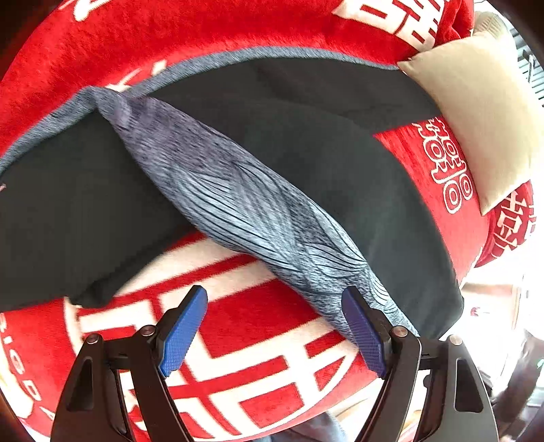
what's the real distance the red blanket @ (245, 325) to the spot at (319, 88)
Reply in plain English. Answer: Going straight from the red blanket @ (245, 325) to the spot at (319, 88) covers 239 millimeters.
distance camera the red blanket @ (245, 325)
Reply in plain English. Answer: The red blanket @ (245, 325) sits 140 millimeters from the camera.
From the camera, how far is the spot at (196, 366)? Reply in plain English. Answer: From the lens, the spot at (196, 366) is about 127 millimeters away.
